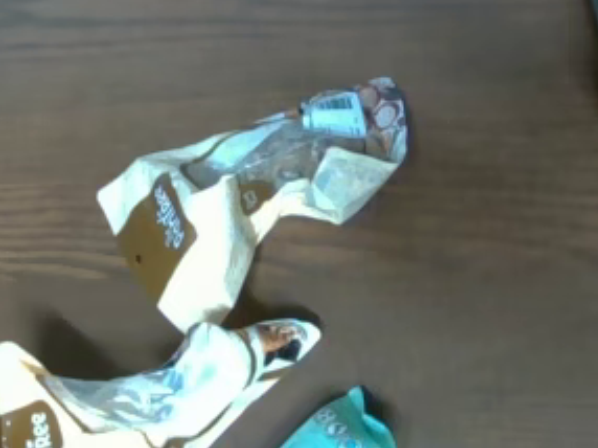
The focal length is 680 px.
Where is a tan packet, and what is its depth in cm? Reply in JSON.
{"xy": [199, 197], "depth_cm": 42.3}
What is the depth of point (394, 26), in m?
0.495
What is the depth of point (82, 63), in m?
0.565
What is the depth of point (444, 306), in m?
0.416
